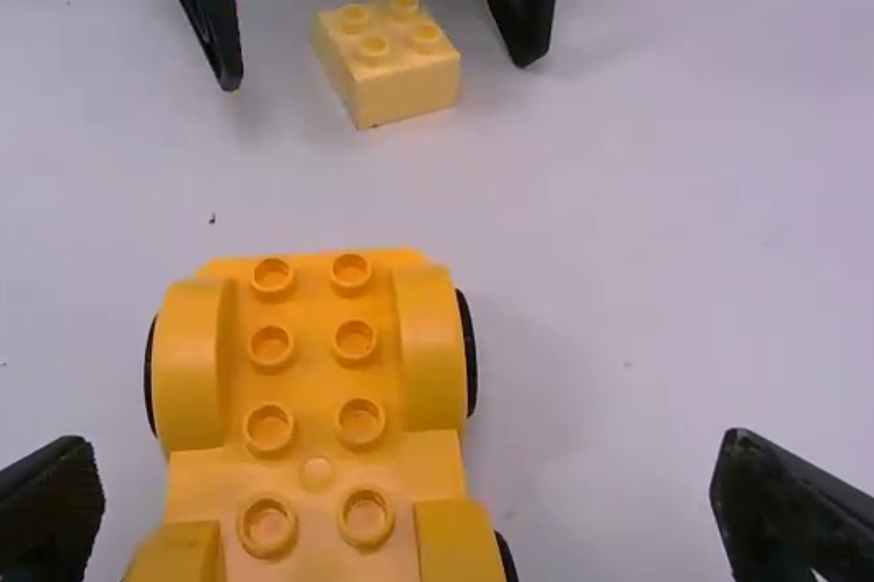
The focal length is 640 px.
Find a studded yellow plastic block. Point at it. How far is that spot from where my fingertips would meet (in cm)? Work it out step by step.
Where the fingertips would meet: at (404, 470), depth ≈ 9.5 cm
Studded yellow plastic block: at (388, 57), depth ≈ 18.3 cm
Ahead = object depth - fingertip depth = 18.3 - 9.5 = 8.8 cm
Right of the fingertips ≈ -0.4 cm
Down from the fingertips ≈ -8.6 cm
Total distance = √(ahead² + right² + down²) = √(8.8² + (-0.4)² + (-8.6)²) = 12.3 cm
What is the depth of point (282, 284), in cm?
12.9
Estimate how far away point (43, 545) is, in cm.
8.2
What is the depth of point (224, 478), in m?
0.11
